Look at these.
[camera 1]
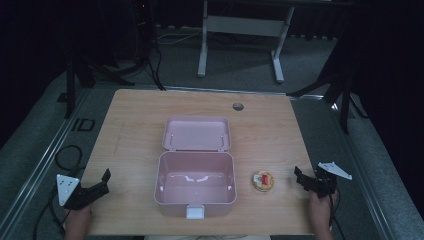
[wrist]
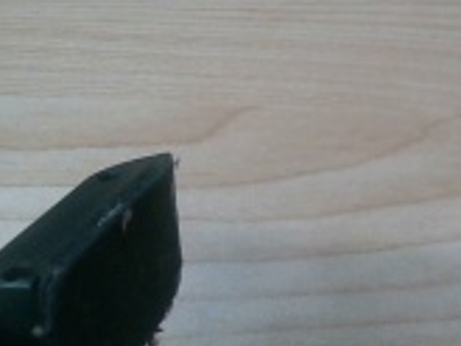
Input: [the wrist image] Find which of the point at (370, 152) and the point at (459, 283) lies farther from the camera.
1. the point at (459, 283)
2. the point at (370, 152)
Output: 2
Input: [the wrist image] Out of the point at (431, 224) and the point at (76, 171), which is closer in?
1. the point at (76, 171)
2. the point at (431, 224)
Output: 2
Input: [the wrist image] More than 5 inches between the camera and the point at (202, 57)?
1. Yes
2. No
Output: 1
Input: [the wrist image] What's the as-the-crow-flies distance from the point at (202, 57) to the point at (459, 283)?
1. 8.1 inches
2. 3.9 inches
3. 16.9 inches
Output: 2
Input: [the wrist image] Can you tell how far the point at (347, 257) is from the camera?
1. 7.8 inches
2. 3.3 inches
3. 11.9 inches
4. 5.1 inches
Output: 4
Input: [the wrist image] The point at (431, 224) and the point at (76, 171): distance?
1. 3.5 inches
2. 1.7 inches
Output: 1
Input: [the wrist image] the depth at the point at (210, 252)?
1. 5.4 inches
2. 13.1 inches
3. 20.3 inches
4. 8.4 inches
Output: 1
